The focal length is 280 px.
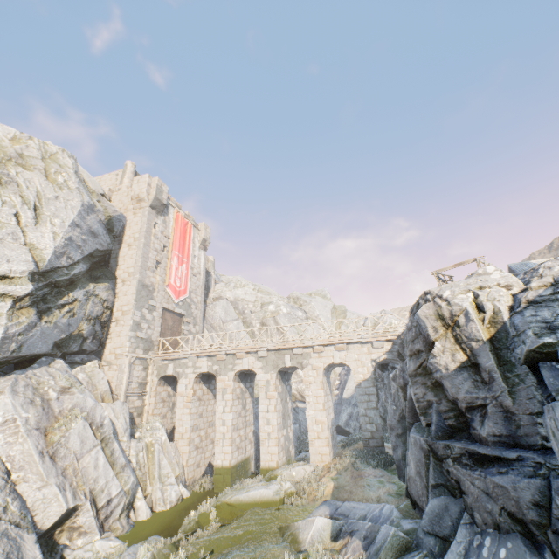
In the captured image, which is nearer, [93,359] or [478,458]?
[478,458]

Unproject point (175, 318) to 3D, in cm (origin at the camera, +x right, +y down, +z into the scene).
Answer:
(-917, 341, 2455)

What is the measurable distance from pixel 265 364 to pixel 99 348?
11186mm

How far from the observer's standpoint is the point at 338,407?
92.7ft

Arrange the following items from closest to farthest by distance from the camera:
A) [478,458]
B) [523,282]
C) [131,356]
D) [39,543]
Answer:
[478,458] → [523,282] → [39,543] → [131,356]

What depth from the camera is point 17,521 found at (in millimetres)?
9477

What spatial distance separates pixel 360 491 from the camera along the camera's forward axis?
11.1m

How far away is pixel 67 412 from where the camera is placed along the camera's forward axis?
13211 millimetres

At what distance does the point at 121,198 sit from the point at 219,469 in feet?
73.6

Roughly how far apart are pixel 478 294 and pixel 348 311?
119 feet

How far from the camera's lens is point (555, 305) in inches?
247

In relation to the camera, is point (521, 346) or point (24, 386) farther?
point (24, 386)

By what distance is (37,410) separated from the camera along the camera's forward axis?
1218 centimetres

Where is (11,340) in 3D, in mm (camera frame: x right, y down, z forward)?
(-11359, 2576, 11859)

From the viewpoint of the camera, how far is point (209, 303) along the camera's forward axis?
33.7 meters

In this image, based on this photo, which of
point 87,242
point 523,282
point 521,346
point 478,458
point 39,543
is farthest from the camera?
point 87,242

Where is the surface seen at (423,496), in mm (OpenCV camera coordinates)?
(4554, 6880, 8859)

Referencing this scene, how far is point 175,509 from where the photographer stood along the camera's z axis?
14.7 meters

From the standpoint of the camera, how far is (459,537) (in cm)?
686

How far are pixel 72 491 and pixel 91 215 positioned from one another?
590 inches

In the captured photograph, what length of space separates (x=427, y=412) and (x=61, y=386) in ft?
52.8

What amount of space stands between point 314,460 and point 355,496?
519cm

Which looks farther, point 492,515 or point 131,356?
point 131,356
